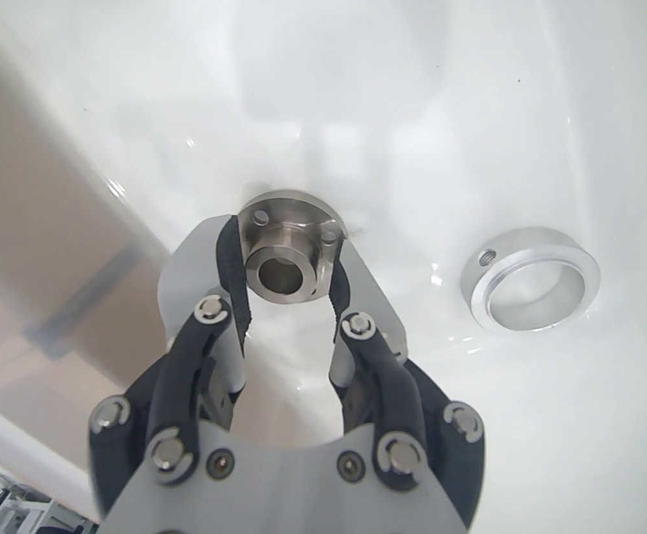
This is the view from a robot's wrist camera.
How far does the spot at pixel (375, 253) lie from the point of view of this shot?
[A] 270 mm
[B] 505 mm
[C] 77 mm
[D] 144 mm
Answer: [D]
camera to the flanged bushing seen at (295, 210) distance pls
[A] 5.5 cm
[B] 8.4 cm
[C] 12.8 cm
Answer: [C]
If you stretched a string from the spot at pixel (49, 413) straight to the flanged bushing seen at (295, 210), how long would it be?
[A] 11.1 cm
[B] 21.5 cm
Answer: [A]
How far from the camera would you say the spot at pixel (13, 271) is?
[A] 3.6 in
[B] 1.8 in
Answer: [A]
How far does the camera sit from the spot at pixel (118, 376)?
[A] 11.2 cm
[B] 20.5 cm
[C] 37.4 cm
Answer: [A]
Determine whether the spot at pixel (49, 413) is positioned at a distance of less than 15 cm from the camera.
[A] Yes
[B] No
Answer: [A]
